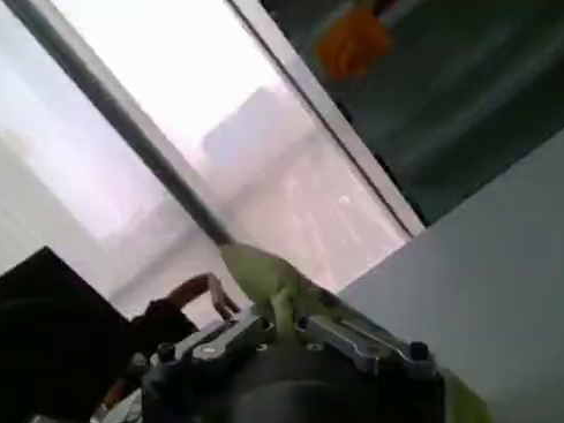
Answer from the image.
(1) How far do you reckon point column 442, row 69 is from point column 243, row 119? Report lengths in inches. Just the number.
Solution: 31.3
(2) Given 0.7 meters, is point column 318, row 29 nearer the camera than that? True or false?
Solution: false
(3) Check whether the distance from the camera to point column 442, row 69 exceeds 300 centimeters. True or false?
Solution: false
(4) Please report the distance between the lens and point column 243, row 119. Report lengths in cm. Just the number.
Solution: 166.3
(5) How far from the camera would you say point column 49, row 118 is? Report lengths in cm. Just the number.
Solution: 167.2
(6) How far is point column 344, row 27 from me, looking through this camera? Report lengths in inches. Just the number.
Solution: 41.1
